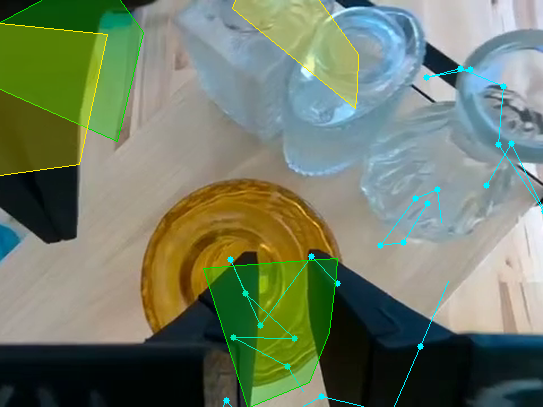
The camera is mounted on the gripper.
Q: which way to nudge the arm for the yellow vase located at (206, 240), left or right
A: Left
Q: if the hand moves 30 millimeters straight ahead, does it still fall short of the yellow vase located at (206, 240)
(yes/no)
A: No
